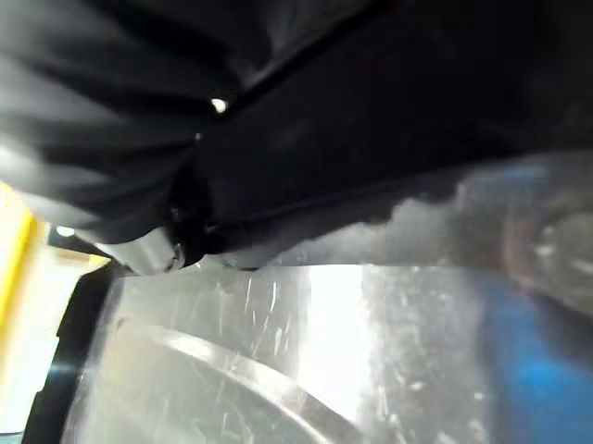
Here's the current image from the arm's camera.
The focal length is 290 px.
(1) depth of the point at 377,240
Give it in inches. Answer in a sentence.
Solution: The point at 377,240 sits 3.7 inches from the camera.
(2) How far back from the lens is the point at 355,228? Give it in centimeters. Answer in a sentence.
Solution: In this image, the depth of the point at 355,228 is roughly 9.6 centimeters.
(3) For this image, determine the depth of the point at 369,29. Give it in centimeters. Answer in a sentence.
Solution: From the lens, the point at 369,29 is about 9.4 centimeters away.
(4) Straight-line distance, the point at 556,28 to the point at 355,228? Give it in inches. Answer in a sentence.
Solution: Measured point to point, the point at 556,28 and the point at 355,228 are 2.7 inches apart.
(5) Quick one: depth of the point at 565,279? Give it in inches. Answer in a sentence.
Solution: Relative to the camera, the point at 565,279 sits at a depth of 2.4 inches.
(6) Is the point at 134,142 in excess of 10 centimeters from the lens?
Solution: Nope.
